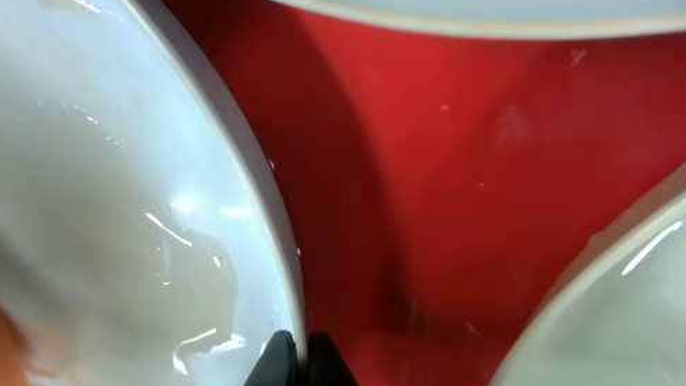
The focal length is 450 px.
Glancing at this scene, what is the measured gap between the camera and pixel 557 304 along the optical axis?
86 mm

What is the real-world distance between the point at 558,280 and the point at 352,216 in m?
0.04

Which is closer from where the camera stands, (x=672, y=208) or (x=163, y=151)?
(x=672, y=208)

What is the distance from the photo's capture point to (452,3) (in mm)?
64

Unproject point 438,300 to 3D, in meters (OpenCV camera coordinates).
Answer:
(0.020, 0.023, 0.098)

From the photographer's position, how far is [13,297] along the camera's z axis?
0.13 meters

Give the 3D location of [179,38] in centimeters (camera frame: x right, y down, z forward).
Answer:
(-3.1, -2.9, 8.2)

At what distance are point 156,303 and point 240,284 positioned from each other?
0.03 m

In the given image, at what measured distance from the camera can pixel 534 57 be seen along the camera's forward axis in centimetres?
7.0

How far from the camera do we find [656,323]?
8.2 centimetres

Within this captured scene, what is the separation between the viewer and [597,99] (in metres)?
0.07

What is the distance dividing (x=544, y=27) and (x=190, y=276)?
0.292 ft

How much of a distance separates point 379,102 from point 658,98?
41 mm

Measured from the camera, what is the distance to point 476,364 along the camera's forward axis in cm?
10.4

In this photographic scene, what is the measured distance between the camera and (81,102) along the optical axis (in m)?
0.09

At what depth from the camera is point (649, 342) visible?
8.4cm

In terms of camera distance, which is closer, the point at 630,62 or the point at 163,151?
the point at 630,62

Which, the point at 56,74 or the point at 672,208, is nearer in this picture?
the point at 672,208

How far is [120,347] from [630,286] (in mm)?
127

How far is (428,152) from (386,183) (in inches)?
0.40

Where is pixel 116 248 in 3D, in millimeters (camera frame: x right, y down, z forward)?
(-58, 14, 111)
